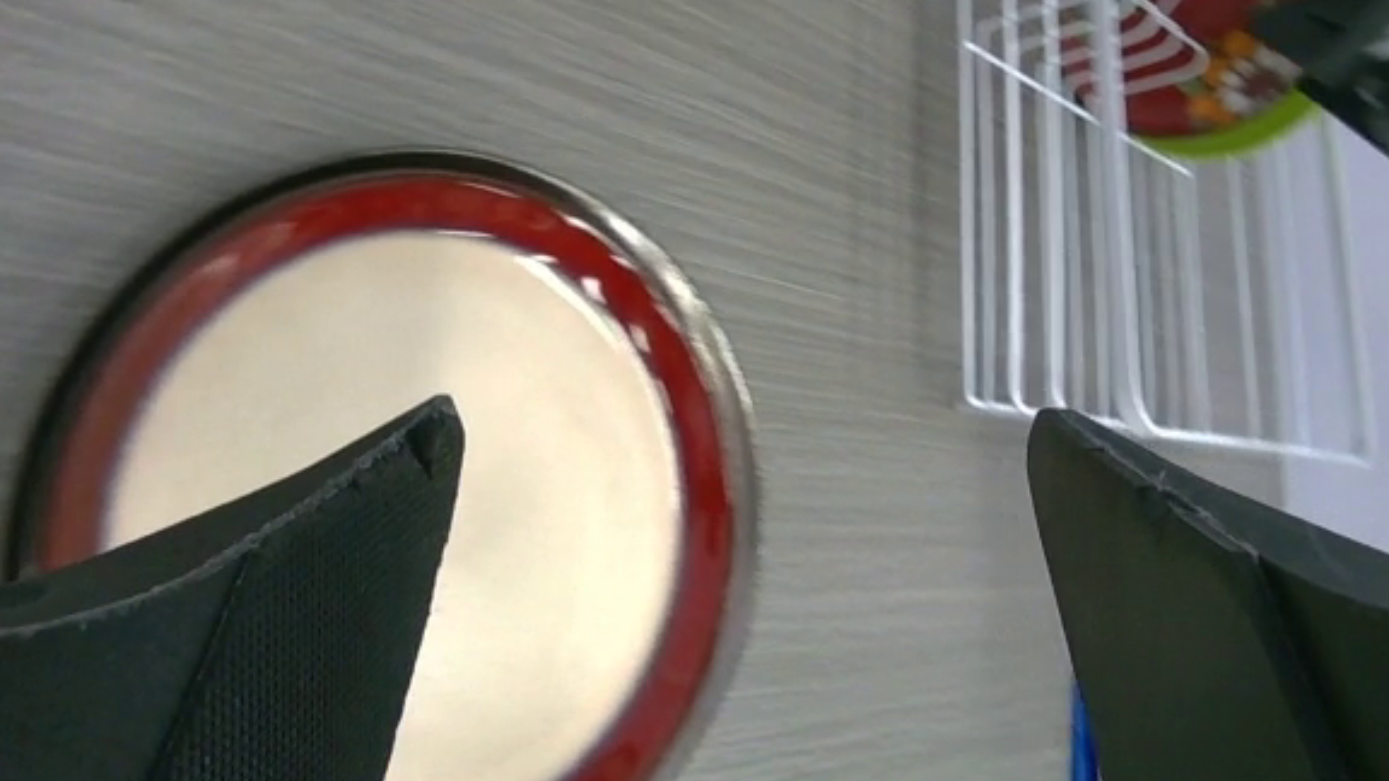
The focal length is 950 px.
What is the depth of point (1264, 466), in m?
0.75
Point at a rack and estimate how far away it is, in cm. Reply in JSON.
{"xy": [1161, 295], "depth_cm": 66.7}
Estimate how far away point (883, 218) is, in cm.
47.3
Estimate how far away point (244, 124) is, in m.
0.28
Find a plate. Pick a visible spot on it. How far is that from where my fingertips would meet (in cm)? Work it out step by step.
Where the fingertips would meet: pixel (752, 415), depth: about 14.9 cm
Plate: pixel (362, 288), depth: about 27.6 cm
Ahead = object depth - fingertip depth = 27.6 - 14.9 = 12.7 cm
Right of the fingertips: about -11.7 cm
Down from the fingertips: about -2.2 cm
Distance = sqrt(ahead^2 + right^2 + down^2) = sqrt(12.7^2 + (-11.7)^2 + (-2.2)^2) = 17.4 cm
